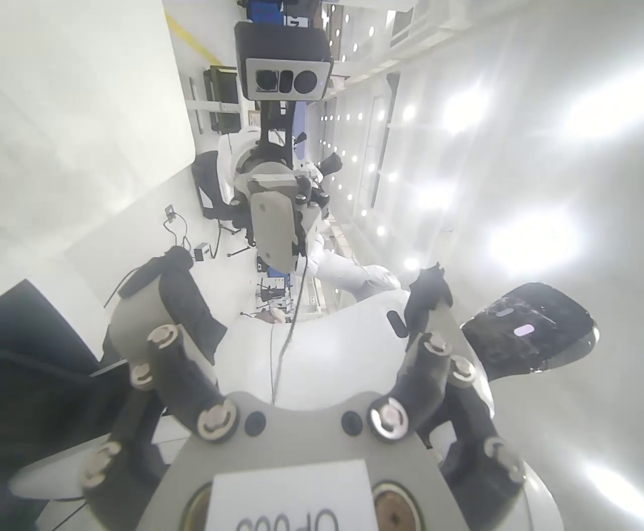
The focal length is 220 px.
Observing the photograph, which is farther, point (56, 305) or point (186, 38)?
point (186, 38)

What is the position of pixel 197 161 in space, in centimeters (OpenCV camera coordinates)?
(-111.4, -102.0, 223.1)

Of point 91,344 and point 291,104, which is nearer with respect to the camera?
point 291,104

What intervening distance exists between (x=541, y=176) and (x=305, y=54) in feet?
15.104

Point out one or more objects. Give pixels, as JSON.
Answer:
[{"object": "zip tie", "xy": [286, 342]}]

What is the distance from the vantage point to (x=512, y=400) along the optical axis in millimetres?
3439

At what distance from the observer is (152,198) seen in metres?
1.555

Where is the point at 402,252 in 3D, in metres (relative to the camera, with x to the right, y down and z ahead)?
(2.305, -0.276, 5.577)

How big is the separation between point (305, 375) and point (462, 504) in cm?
38.5

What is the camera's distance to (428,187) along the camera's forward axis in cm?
475.5

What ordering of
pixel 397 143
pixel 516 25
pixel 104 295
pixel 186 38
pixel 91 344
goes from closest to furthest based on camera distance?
pixel 91 344
pixel 104 295
pixel 186 38
pixel 516 25
pixel 397 143

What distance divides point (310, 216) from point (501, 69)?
17.494 ft

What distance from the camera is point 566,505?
2876 mm

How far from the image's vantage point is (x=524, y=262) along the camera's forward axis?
3.461m

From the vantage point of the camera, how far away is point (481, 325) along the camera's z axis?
0.545 metres

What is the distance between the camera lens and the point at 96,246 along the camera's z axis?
3.578 ft

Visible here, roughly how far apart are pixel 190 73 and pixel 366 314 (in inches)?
115.68

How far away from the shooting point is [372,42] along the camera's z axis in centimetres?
528.5
